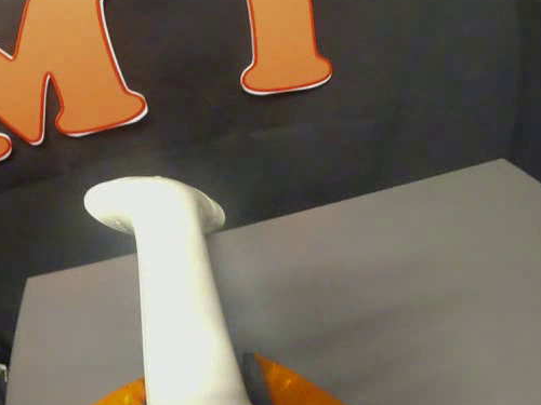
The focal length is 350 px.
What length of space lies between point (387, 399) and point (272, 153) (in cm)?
55.8

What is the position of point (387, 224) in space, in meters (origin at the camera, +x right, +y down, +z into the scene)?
(0.106, 0.020, 0.306)

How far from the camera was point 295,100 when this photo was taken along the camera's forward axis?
0.623 meters

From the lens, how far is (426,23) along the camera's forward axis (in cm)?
59.4

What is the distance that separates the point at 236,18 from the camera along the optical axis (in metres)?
0.511

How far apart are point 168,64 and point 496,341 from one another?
585 mm

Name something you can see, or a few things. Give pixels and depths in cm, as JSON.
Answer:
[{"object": "grey table", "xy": [440, 305], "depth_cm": 22.7}, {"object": "steamer", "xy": [183, 337], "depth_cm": 11.8}, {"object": "black cloth wall", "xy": [462, 45], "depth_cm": 63.5}]

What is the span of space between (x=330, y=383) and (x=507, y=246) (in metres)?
0.224

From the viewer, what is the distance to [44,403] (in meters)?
0.154

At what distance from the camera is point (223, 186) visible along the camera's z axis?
67.9 centimetres

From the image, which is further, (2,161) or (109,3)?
(2,161)

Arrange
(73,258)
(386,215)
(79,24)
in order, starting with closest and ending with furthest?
(386,215) → (79,24) → (73,258)

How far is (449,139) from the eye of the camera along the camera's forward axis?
75.4 centimetres

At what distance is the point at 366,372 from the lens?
18.5 cm

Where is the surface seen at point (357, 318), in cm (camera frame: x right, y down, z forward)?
(6.1, 8.6, 22.0)

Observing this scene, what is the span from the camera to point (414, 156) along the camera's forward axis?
75.7 centimetres

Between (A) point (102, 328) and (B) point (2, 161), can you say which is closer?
(A) point (102, 328)

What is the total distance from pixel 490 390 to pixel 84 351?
0.890ft
